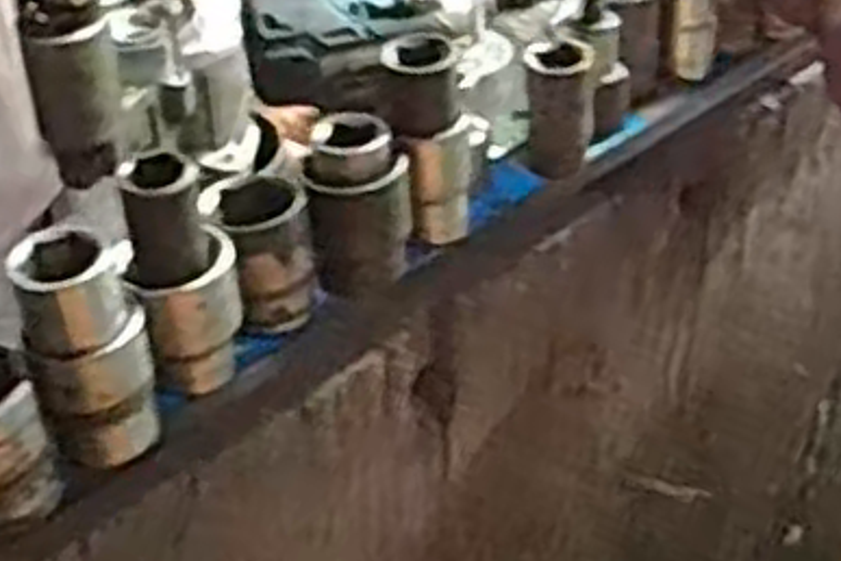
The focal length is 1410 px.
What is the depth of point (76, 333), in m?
0.339
